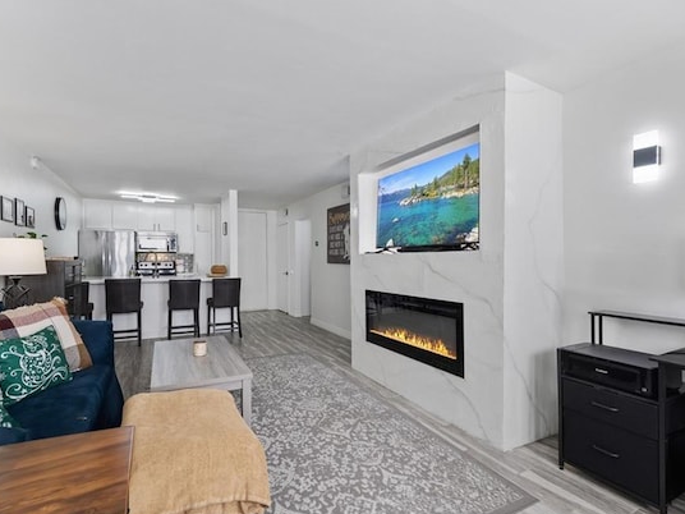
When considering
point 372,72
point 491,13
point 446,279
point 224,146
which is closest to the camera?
point 491,13

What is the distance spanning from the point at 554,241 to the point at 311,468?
2.22 meters

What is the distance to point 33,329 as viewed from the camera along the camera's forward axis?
2177mm

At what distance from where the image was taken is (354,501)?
6.01 feet

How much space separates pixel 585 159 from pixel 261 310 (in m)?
6.83

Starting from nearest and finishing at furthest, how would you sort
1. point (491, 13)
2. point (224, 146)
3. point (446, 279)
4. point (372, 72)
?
point (491, 13) < point (372, 72) < point (446, 279) < point (224, 146)

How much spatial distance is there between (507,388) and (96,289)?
17.6 ft

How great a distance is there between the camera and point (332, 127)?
328cm

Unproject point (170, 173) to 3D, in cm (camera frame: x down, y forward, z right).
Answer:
(-112, 488, -231)

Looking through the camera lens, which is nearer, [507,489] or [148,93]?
[507,489]

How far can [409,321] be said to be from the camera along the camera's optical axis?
3.24 m

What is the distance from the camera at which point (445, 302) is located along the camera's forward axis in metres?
2.83

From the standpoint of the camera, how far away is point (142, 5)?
1.65 meters

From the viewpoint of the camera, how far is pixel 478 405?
8.39 ft

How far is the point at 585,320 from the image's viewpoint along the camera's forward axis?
8.54 feet

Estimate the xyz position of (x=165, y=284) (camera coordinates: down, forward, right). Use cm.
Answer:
(43, 564, -276)

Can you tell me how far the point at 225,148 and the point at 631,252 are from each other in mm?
3572

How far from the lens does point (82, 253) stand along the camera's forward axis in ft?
21.1

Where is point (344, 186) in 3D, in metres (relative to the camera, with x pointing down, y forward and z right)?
(-1.08, 5.63, 0.02)

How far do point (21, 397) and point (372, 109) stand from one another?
2904mm

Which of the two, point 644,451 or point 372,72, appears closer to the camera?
point 644,451

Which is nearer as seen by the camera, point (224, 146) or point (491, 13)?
point (491, 13)

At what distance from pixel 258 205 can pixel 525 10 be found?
650 centimetres
